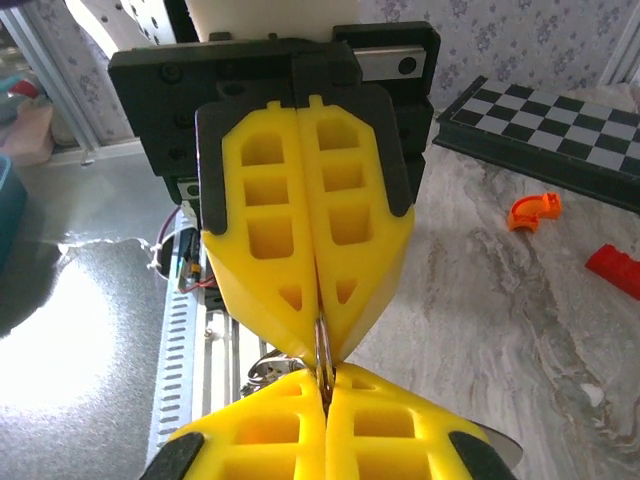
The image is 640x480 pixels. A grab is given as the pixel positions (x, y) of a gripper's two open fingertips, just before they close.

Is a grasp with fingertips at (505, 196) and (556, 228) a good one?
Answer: Yes

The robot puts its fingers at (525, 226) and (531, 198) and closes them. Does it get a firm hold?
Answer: No

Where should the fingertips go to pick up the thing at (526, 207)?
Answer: [[511, 200], [547, 224]]

